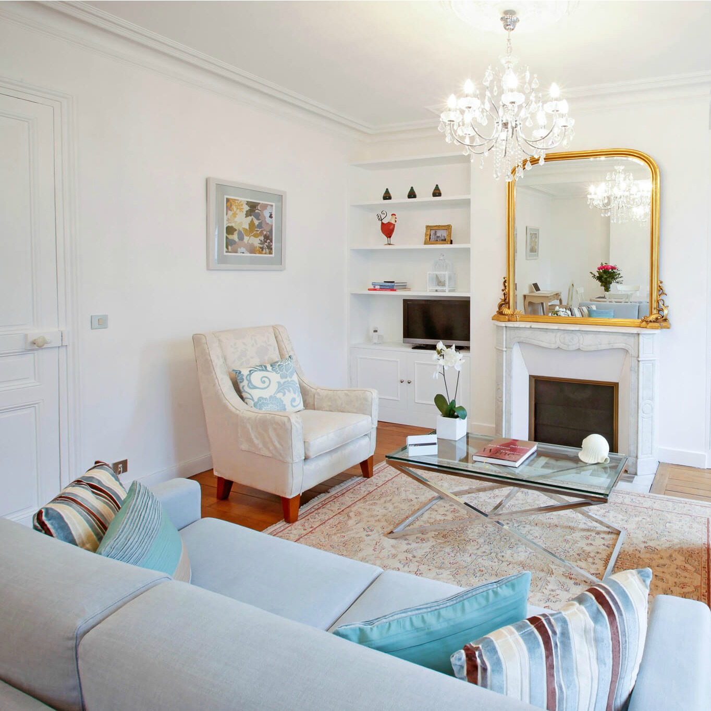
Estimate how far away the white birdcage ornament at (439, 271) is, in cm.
530.5
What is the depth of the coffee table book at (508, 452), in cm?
295.5
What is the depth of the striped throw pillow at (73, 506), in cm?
152.8
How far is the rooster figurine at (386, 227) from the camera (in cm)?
550.0
